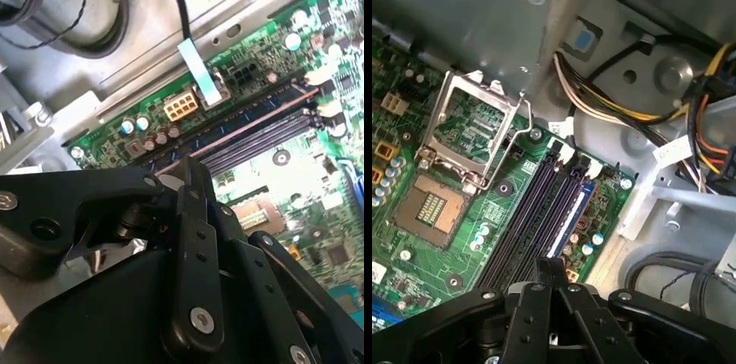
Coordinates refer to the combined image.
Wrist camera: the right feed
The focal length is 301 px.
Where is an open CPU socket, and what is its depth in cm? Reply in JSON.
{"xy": [433, 208], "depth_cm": 20.7}
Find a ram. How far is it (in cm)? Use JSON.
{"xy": [571, 219], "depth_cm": 20.2}
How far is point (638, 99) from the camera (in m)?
0.218
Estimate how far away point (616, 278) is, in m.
0.232
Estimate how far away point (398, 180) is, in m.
0.205
